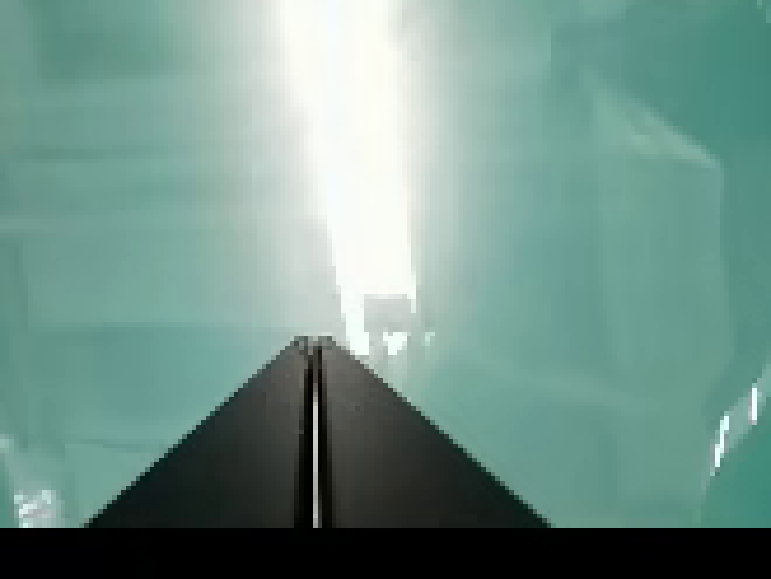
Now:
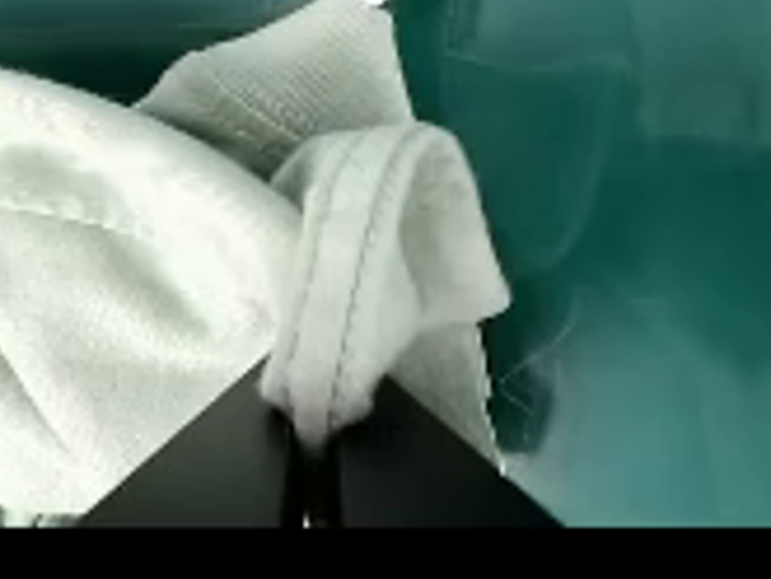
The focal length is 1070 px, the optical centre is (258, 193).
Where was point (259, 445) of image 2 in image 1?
on the gripper
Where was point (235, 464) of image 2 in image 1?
on the gripper
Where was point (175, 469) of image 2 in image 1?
on the gripper
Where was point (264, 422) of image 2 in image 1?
on the gripper
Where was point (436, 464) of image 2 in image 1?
on the gripper
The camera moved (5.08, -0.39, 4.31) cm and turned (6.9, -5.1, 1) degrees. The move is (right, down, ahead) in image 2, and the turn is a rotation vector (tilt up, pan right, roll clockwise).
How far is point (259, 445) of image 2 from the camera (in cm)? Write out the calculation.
Same point in image 1: it moves with the camera, so can't triangulate
Depth by eye: about 14.8 cm
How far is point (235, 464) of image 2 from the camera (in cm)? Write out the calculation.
Same point in image 1: it moves with the camera, so can't triangulate
Depth by eye: about 14.2 cm
